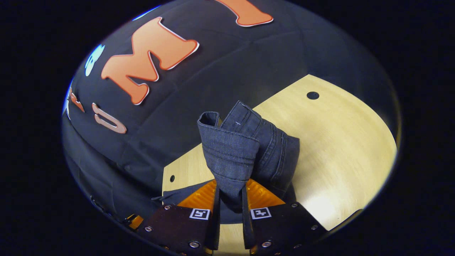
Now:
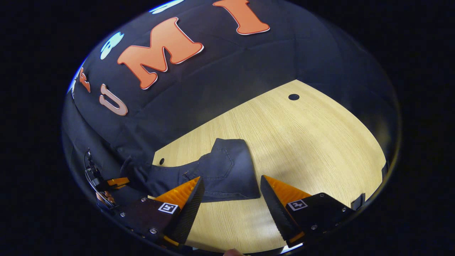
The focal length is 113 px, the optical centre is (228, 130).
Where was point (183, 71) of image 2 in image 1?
[178, 77]
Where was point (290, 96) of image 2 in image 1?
[308, 95]
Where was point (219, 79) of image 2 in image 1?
[224, 82]
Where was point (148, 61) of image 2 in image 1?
[135, 71]
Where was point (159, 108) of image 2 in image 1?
[159, 123]
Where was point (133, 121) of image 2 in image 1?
[135, 138]
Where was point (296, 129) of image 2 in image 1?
[324, 136]
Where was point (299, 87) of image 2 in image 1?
[315, 82]
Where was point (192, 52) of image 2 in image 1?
[185, 52]
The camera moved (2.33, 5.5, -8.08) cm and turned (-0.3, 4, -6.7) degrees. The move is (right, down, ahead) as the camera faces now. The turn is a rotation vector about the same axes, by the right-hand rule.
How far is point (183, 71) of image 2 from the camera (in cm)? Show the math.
Same point in image 1: (178, 77)
Lens distortion: too large to triangulate
Depth ≈ 38.4 cm
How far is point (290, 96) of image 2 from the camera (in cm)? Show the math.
Same point in image 1: (308, 95)
Lens distortion: too large to triangulate
Depth ≈ 45.5 cm
